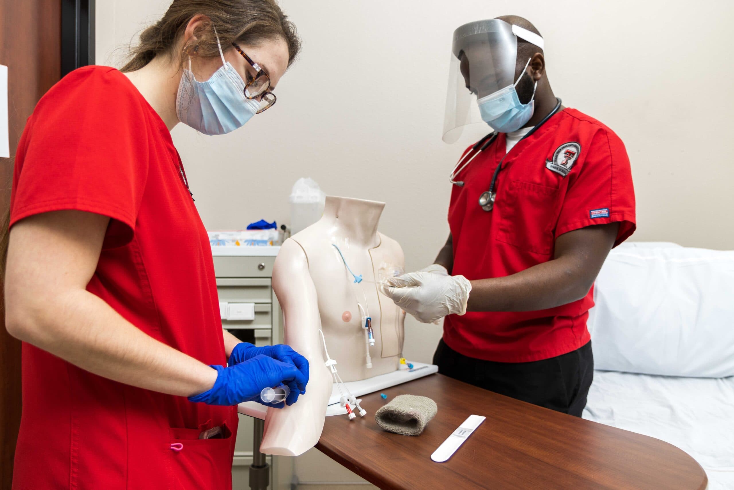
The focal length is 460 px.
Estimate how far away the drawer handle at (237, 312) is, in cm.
196.5
